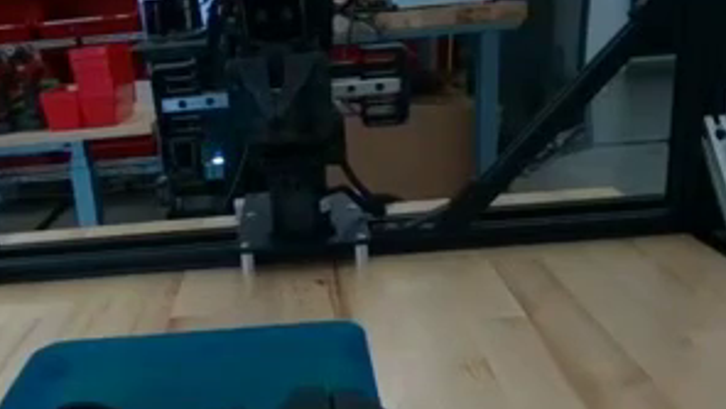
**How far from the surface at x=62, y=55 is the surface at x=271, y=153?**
Roughly 79.3 in in a straight line.

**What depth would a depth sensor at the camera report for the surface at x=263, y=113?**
I'd say 21.3 in.

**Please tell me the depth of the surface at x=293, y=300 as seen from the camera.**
It's 26.2 in away.

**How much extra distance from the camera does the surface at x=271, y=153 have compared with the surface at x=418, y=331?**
Roughly 6.0 in farther from the camera.

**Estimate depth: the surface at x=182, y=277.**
Maybe 28.9 in.

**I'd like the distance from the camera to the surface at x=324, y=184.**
Close to 30.3 in.

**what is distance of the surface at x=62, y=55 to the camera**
Estimated at 98.7 in.

